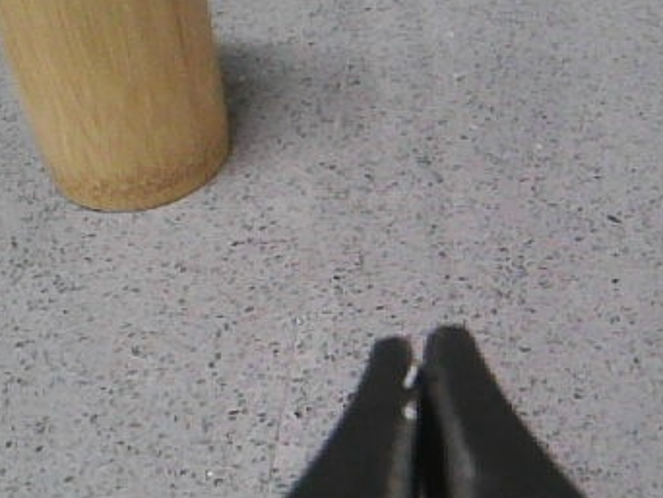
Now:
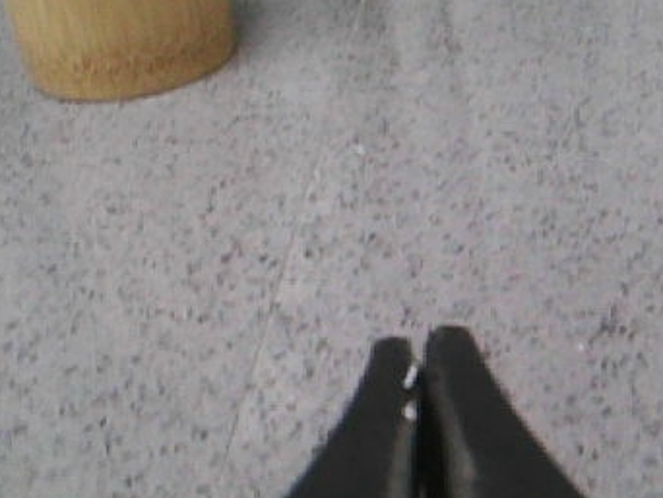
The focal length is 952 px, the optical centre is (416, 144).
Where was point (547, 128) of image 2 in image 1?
[495, 274]
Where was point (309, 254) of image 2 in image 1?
[298, 412]
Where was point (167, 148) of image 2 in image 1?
[177, 275]
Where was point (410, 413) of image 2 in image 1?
on the gripper
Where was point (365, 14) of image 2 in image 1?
[344, 107]
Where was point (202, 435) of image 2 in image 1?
out of view
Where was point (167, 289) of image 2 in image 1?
[187, 446]
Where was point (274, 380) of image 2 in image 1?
out of view
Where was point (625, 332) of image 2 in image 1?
out of view
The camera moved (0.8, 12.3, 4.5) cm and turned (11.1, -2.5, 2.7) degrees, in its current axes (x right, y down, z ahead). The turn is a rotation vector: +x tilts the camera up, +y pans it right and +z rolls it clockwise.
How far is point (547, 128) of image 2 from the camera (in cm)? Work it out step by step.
In image 1: (495, 274)
Lens distortion: small
Without the rotation = (495, 274) rotated by (-11.1, 2.5, -2.7) degrees = (553, 465)
Disparity in y = 465 − 128 = 337 px
Pixels from centre = 465 − 144 = 321 px
Depth = (focal length × move down − pixels from centre × move ahead) / disparity = (952 × 12.3 − 321 × 4.5) / 337 = (11709.6 − 1444.5) / 337 = 10265.1 / 337 = 30.5 cm
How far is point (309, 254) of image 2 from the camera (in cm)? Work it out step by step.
In image 1: (298, 412)
Lens distortion: small
Without the rotation = (298, 412) rotated by (-11.1, 2.5, -2.7) degrees = (351, 628)
Disparity in y = 628 − 254 = 374 px
Pixels from centre = 628 − 144 = 484 px
Depth = (focal length × move down − pixels from centre × move ahead) / disparity = (952 × 12.3 − 484 × 4.5) / 374 = (11709.6 − 2178) / 374 = 9531.6 / 374 = 25.5 cm
